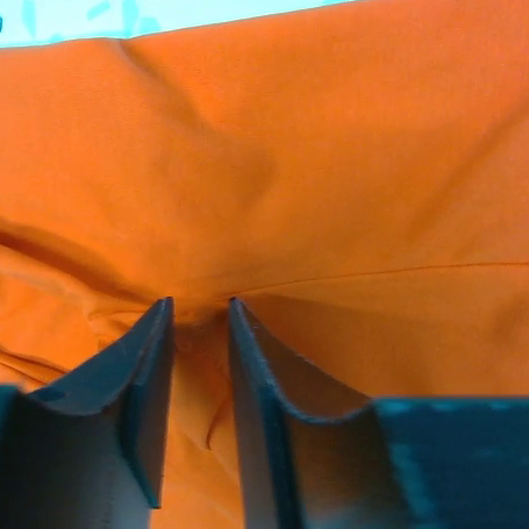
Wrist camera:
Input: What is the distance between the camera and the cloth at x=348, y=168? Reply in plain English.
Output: The range from the camera to the cloth at x=348, y=168 is 14.7 centimeters.
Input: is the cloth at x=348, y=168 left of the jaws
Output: Nope
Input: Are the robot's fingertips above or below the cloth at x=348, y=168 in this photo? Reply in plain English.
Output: The robot's fingertips appear below the cloth at x=348, y=168 in the photo.
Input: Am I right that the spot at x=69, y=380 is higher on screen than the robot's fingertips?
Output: Nope.
